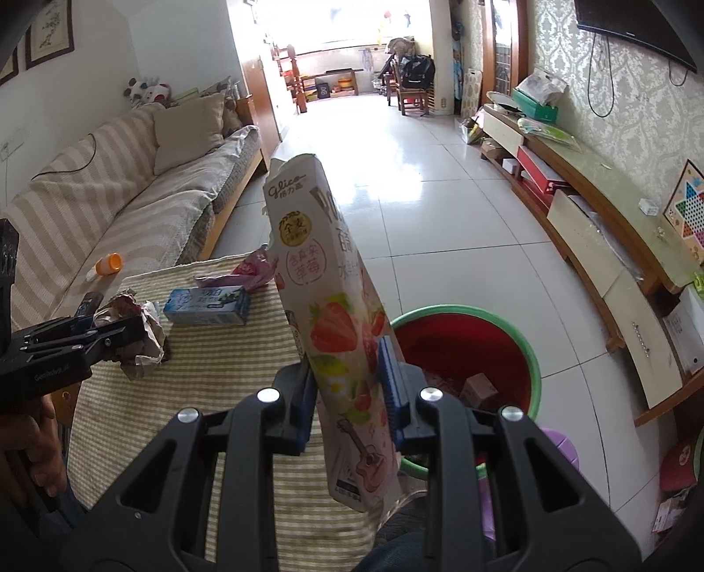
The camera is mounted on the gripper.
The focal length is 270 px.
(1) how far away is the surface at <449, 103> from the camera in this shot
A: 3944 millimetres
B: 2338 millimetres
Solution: B
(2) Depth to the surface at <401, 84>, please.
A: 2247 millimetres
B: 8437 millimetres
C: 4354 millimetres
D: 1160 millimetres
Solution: A
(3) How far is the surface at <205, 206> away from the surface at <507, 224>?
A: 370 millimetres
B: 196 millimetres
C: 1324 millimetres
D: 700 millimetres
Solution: C
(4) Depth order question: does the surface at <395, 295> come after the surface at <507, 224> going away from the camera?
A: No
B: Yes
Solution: A
